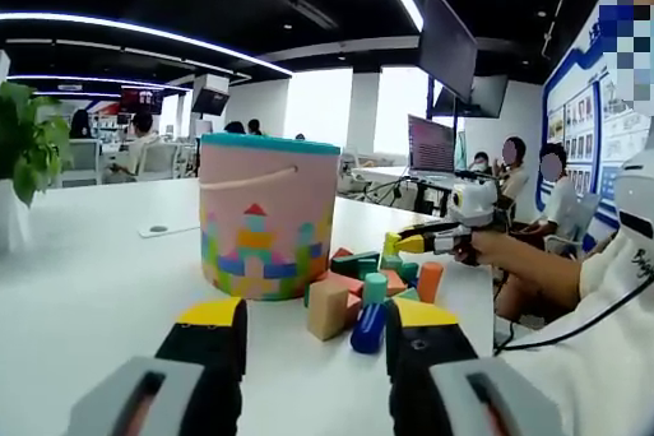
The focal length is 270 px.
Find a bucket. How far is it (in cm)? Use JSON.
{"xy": [268, 188], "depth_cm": 29.4}
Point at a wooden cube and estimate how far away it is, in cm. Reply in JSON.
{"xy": [327, 295], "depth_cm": 24.5}
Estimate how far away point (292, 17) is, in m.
3.509
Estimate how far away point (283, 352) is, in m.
0.229
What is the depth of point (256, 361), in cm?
21.1
